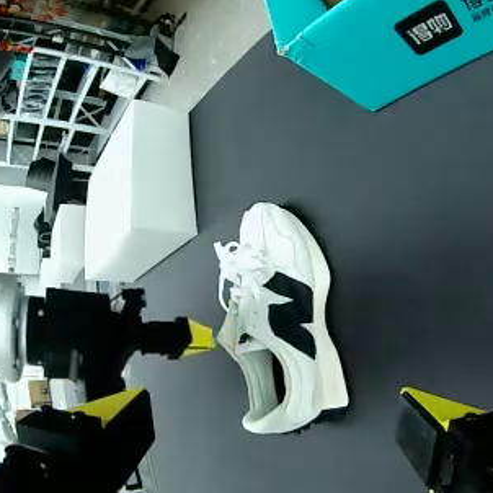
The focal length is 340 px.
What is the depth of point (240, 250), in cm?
42.5
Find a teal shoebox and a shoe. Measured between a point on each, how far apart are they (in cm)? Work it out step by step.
Teal shoebox: at (459, 18), depth: about 21.9 cm
Shoe: at (278, 275), depth: about 40.1 cm
Difference in the image plane: about 29.0 cm
Depth difference = 40.1 - 21.9 = 18.2 cm
Distance = sqrt(difference in the image plane^2 + depth difference^2) = sqrt(29.0^2 + 18.2^2) = 34.2 cm
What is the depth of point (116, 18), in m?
2.622
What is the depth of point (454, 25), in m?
0.229
